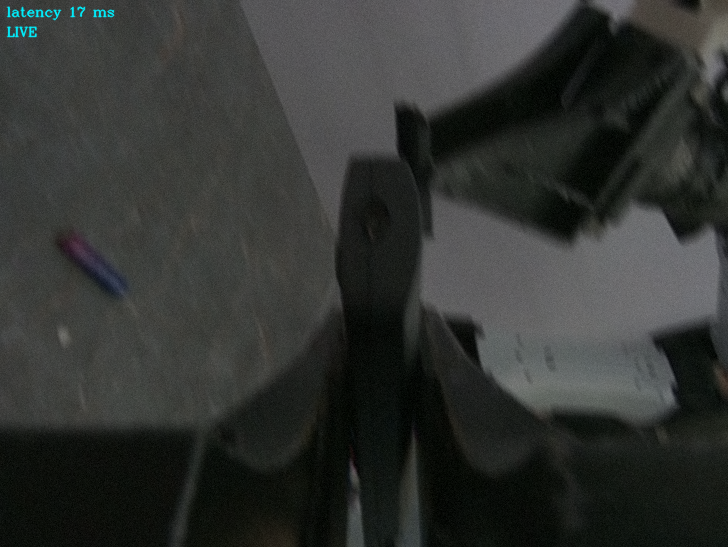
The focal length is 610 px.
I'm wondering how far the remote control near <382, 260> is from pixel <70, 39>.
Roughly 34.7 cm.
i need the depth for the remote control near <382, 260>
Roughly 9.8 cm.
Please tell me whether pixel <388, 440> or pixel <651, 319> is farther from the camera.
Pixel <651, 319>.
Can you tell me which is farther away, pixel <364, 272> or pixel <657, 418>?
Pixel <657, 418>.
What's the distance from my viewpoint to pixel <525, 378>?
Roughly 49.5 cm.
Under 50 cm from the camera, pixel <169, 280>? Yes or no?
Yes.
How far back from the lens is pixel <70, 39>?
Roughly 36.3 cm.
